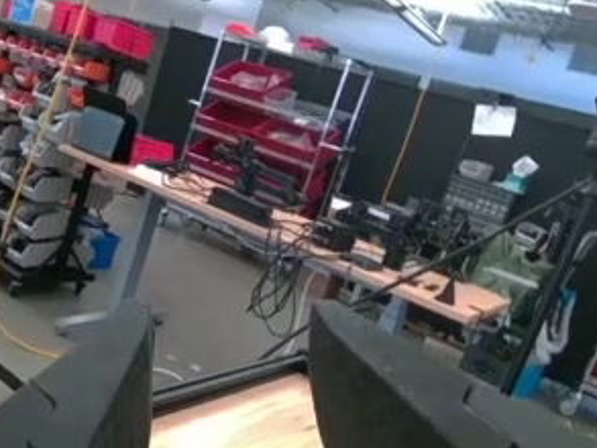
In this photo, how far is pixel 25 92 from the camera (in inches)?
120.97

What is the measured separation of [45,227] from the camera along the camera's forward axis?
3.215 metres

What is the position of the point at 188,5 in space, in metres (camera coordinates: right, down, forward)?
(-0.887, -1.760, 5.216)

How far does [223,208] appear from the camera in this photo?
2441mm

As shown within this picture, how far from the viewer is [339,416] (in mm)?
93

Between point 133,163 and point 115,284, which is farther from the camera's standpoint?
point 115,284

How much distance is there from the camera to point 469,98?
411.6 cm

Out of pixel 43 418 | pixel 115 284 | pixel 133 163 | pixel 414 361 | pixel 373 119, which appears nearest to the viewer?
pixel 43 418

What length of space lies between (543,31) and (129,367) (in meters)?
4.980

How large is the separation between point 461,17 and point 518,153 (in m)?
1.284

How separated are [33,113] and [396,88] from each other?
87.64 inches

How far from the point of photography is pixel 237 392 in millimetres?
720

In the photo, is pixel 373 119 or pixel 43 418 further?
pixel 373 119

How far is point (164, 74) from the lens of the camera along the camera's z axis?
4661mm

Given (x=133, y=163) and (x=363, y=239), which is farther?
(x=133, y=163)

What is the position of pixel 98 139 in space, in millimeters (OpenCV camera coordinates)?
(-857, -364, 2735)

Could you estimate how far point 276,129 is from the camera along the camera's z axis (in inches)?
164.58

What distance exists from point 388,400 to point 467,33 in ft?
16.655

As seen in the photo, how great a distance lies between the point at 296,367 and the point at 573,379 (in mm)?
2979

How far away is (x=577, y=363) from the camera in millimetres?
3484

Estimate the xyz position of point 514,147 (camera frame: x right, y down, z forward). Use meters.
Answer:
(1.192, -0.433, 4.013)

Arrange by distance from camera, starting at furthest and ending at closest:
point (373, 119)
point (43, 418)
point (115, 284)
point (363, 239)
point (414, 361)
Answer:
1. point (373, 119)
2. point (115, 284)
3. point (363, 239)
4. point (414, 361)
5. point (43, 418)

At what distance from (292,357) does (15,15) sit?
9.760ft
